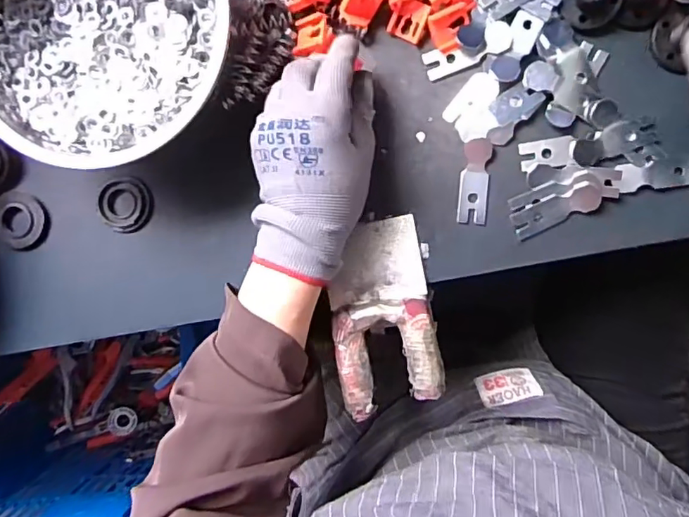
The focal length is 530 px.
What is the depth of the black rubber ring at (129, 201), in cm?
42.0
